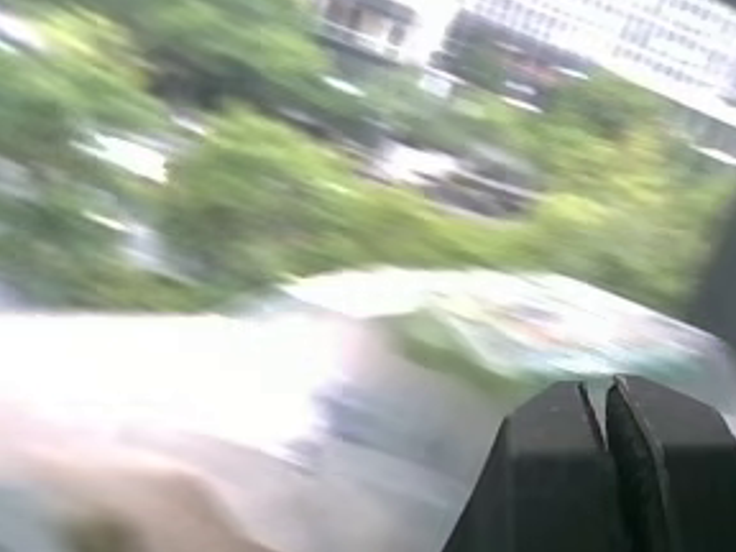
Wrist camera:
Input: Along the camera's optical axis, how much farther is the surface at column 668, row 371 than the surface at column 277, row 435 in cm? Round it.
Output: 9
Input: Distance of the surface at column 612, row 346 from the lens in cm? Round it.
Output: 55
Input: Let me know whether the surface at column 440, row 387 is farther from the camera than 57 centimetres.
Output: No
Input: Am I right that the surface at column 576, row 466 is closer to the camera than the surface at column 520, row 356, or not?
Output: Yes
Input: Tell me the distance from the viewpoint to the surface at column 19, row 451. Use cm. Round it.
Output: 48
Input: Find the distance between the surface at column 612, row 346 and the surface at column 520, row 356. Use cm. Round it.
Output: 9
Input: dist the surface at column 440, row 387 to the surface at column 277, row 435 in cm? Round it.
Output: 8
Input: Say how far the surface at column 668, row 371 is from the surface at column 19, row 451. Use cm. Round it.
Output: 33
